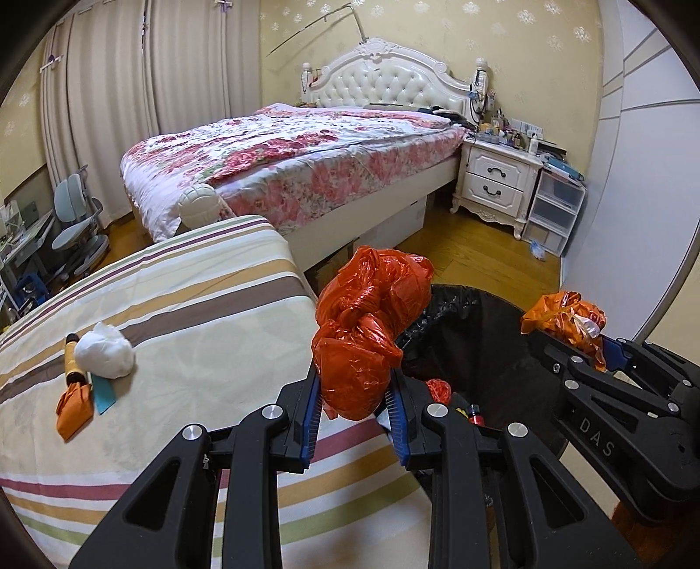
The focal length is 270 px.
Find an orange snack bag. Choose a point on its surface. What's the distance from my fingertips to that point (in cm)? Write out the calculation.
Where the fingertips would meet: at (353, 364), depth ~ 13.1 cm
Orange snack bag: at (372, 299), depth ~ 9.9 cm
Ahead = object depth - fingertip depth = 9.9 - 13.1 = -3.2 cm
Right of the fingertips ~ 0.7 cm
Down from the fingertips ~ -3.3 cm
Straight-line distance = sqrt(ahead**2 + right**2 + down**2) = sqrt((-3.2)**2 + 0.7**2 + (-3.3)**2) = 4.6 cm
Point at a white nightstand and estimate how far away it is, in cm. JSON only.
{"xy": [497, 178], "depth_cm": 138.7}
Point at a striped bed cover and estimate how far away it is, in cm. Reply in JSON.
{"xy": [215, 307], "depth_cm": 21.2}
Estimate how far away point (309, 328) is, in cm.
20.1
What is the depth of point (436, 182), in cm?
138.9
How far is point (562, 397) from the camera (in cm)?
7.4
